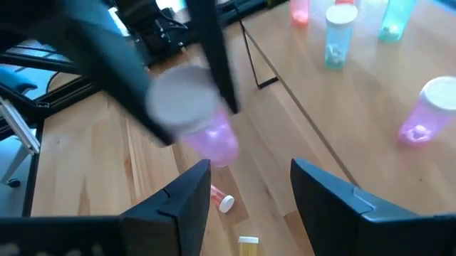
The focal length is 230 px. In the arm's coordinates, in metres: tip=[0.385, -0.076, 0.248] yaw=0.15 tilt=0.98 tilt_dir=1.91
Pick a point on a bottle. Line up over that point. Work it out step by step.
Bottle: at (203, 131)
Going straight down, the gripper lands at: (293, 242)
Error right in the image ≈ -0.018 m
Error up in the image ≈ 0.009 m
Image right, in the arm's axes = (cos(yaw), sin(yaw)) = (cos(0.15), sin(0.15)) = (0.989, 0.149)
Image up, in the arm's axes = (-sin(yaw), cos(yaw)) = (-0.149, 0.989)
Move = error right × image right + error up × image up = -0.018 × (0.989, 0.149) + 0.009 × (-0.149, 0.989) = (-0.019, 0.006) m
Target = tip + move = (0.385, -0.076) + (-0.019, 0.006) = (0.366, -0.070) m
Distance to move = √((-0.019)² + 0.006²) = 0.01992 m
Lined up before moving (within 0.02 m)? 0.01992 < 0.02, so yes
